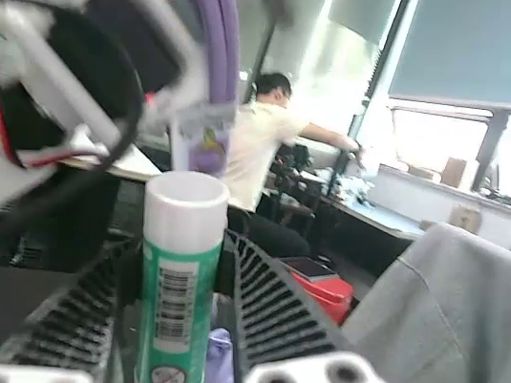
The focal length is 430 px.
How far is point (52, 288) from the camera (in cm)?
58.4
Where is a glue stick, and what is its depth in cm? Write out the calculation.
Location: (181, 276)
Edge pixels: (142, 284), (212, 288)
Size in pixels = sqrt((212 - 142)**2 + (288 - 284)**2) = 70 px
Physical size ~ 1.9 cm
Distance from the camera = focal length * physical size / size in pixels = 430 * 1.9 / 70 = 11.7 cm
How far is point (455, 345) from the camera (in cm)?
57.7
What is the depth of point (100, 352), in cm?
8.3
